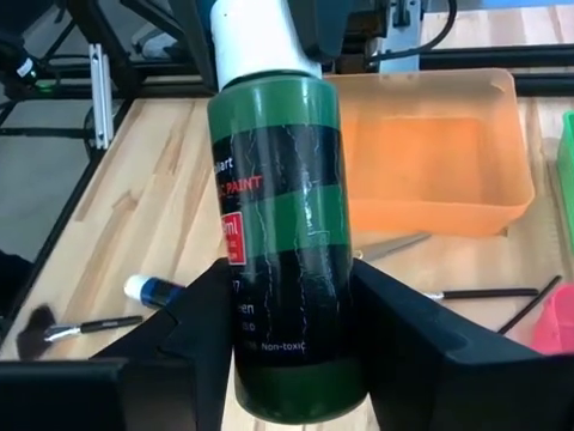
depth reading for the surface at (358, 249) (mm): 430
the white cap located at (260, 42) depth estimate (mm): 91
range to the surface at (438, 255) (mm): 414
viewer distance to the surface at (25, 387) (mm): 32
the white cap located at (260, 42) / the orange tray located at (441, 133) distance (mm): 455
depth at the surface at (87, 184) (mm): 550
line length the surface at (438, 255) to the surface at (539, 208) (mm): 119
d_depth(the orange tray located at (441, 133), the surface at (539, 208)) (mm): 72
